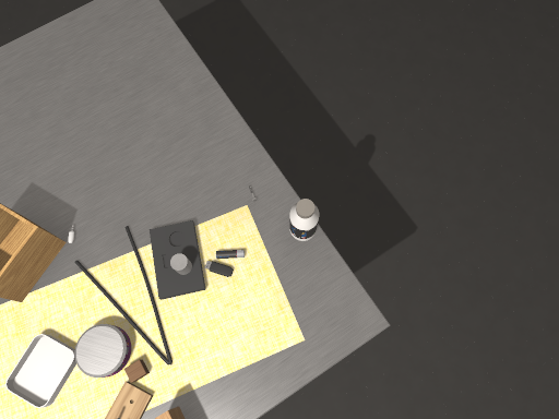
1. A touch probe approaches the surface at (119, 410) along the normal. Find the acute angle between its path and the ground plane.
approx. 90°
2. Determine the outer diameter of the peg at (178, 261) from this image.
approx. 29 mm
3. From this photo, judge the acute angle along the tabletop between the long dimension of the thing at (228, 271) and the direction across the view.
approx. 18°
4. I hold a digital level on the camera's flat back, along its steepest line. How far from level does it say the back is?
approx. 18°
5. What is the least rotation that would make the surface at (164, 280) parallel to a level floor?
approx. 0°
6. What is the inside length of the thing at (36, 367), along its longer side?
approx. 96 mm
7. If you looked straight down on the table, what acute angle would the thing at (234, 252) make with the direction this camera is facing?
approx. 89°
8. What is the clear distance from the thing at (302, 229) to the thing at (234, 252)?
approx. 91 mm
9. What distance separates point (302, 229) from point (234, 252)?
approx. 138 mm
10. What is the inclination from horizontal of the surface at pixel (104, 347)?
approx. 0°
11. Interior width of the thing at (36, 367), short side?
approx. 78 mm
